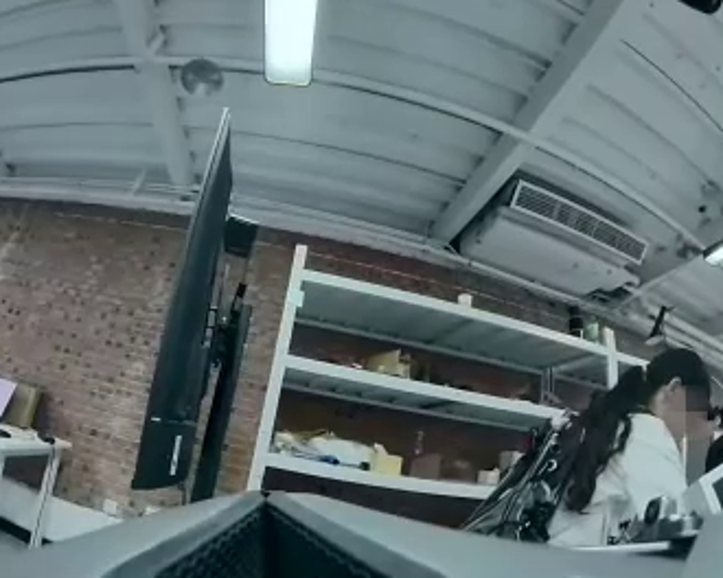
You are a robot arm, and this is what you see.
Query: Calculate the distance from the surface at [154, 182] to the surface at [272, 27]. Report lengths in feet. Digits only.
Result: 5.5
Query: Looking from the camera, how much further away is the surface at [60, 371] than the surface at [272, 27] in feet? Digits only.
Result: 1.3
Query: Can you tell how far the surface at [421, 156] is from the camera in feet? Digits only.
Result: 7.2
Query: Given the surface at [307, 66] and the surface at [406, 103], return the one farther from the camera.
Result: surface at [406, 103]
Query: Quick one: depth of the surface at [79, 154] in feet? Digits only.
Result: 6.6
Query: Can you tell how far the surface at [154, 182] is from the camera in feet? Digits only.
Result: 7.2
